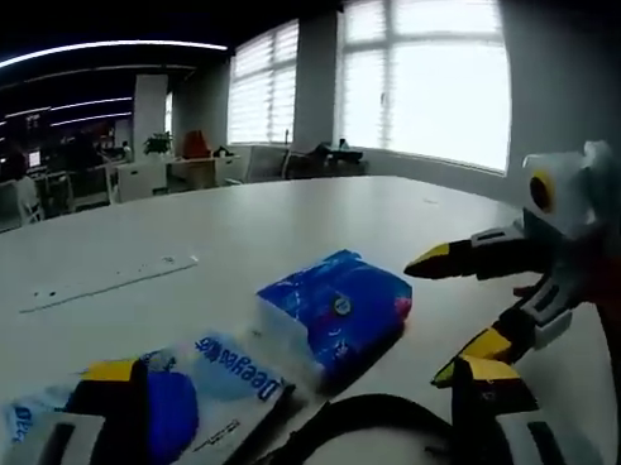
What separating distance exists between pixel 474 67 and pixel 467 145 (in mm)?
659

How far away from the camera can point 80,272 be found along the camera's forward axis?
0.31m

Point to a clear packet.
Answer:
(204, 391)

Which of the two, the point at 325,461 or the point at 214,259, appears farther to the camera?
the point at 214,259

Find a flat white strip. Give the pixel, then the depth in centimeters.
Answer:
(109,281), 30.1 centimeters

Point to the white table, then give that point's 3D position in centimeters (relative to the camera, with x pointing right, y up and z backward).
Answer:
(286,220), at (-5.5, 2.7, -61.5)

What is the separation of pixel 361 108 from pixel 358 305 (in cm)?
262.4

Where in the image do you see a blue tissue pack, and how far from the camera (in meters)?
(337,308), 0.213 meters

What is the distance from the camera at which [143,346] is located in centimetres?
20.2

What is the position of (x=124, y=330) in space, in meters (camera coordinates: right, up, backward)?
(-0.195, -0.102, -0.217)

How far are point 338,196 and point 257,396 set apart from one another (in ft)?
2.72

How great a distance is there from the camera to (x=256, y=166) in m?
2.47

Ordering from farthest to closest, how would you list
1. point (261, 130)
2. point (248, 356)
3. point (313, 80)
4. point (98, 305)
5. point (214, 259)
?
point (261, 130) → point (313, 80) → point (214, 259) → point (98, 305) → point (248, 356)

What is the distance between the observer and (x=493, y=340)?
0.12 metres

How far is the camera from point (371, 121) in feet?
7.87

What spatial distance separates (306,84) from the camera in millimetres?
2851

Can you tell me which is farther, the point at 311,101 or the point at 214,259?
the point at 311,101

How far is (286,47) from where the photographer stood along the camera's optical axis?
9.945ft

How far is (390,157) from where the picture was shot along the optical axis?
7.468 feet

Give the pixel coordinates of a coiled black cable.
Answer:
(349,447)

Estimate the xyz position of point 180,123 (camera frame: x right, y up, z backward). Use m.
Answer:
(-3.100, 2.632, -5.481)

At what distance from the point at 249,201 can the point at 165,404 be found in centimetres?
70.9
